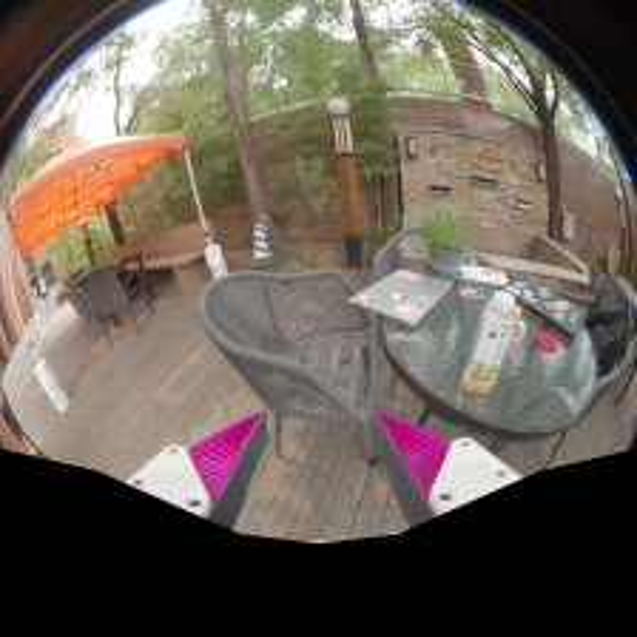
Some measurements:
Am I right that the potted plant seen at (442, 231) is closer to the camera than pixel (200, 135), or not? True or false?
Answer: True
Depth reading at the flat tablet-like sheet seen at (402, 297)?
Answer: 2.4 feet
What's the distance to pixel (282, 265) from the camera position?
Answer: 10.6 feet
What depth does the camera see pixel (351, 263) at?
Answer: 9.6 feet
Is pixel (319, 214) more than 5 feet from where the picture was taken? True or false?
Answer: True
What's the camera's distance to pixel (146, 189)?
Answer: 11.0 feet
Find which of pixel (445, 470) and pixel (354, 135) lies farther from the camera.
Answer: Pixel (354, 135)
